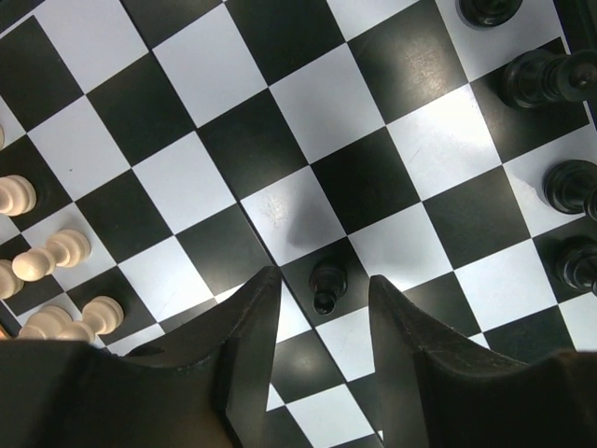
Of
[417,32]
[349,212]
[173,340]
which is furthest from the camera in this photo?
[349,212]

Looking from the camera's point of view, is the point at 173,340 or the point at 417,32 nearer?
the point at 173,340

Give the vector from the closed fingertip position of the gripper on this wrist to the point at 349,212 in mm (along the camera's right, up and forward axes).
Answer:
(11, 24, 7)

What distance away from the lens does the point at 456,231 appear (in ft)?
0.497

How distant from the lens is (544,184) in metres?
0.141

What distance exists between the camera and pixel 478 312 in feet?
0.526

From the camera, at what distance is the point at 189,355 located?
0.229 feet

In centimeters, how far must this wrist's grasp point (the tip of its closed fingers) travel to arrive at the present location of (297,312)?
3.2

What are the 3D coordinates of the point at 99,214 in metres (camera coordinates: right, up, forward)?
(-0.083, 0.004, 0.174)

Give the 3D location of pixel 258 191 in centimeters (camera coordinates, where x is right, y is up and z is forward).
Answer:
(-1.5, 1.3, 16.0)

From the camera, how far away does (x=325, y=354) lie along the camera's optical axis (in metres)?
0.178

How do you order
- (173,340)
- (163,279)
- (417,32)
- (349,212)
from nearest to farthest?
(173,340) < (417,32) < (349,212) < (163,279)

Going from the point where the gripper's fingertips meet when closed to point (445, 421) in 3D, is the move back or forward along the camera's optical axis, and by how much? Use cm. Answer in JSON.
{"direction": "back", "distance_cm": 9.4}

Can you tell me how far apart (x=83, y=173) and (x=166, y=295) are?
2.40 inches

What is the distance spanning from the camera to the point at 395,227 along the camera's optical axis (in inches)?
6.10

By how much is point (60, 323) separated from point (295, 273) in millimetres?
110

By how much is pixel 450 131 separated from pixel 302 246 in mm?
71

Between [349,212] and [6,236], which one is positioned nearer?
[349,212]

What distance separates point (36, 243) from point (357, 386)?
6.15 inches

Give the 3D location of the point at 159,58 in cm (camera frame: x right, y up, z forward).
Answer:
(-5.1, 6.0, 15.0)

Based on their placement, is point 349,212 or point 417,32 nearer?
point 417,32

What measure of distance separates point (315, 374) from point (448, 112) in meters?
0.125

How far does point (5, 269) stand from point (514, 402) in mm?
208

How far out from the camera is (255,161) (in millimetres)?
156

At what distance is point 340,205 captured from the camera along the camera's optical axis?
0.511ft

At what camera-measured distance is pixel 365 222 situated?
0.156 m

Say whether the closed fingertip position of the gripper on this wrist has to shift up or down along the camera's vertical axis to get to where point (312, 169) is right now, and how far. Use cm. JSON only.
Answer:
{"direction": "up", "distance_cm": 4.1}
